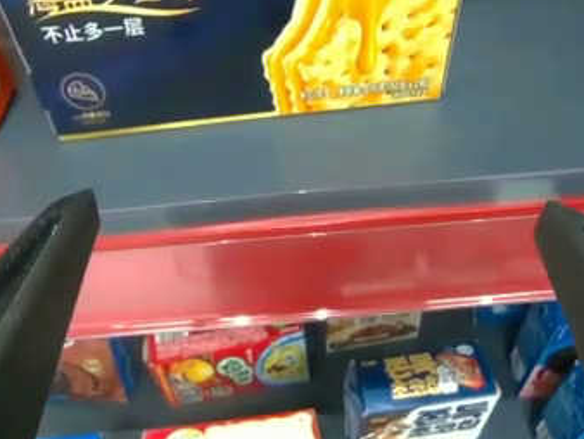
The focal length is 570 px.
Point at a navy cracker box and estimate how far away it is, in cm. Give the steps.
Pixel: (185, 28)
Edge pixels: (14, 35), (451, 35)
Apparent span = 451 - 14 = 437 px
Real span ≈ 15.4 cm
Depth = focal length * real span / apparent span = 570 * 15.4 / 437 = 20.1 cm
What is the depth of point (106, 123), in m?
0.219
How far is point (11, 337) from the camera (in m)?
0.086
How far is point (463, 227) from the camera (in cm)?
19.7
